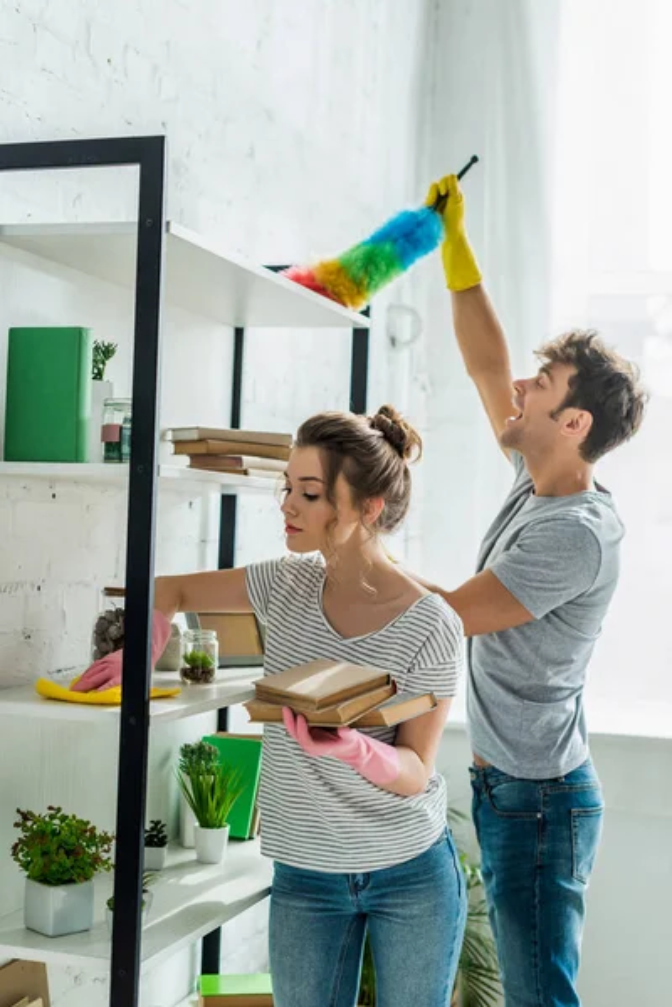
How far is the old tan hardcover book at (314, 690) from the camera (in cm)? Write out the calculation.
Edge pixels: (264, 702), (376, 668)
Physical size ≈ 14.4 cm
Size in the image = √((376 - 264)² + (702 - 668)²) = 117 px
Focal length ≈ 1320 px
Depth = focal length · physical size / size in the image = 1320 · 14.4 / 117 = 162.5 cm
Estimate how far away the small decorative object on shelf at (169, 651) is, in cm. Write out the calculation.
Edge pixels: (176, 624), (158, 671)
Physical size ≈ 7.9 cm
Size in the image = √((176 - 158)² + (671 - 624)²) = 50 px
Depth = focal length · physical size / size in the image = 1320 · 7.9 / 50 = 208.6 cm
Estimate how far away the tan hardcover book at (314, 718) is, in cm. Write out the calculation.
Edge pixels: (246, 710), (394, 694)
Physical size ≈ 18.2 cm
Size in the image = √((394 - 246)² + (710 - 694)²) = 149 px
Depth = focal length · physical size / size in the image = 1320 · 18.2 / 149 = 161.2 cm
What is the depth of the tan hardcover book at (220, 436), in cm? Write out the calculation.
Edge pixels: (164, 433), (292, 438)
Physical size ≈ 19.5 cm
Size in the image = √((292 - 164)² + (438 - 433)²) = 128 px
Depth = focal length · physical size / size in the image = 1320 · 19.5 / 128 = 201.1 cm
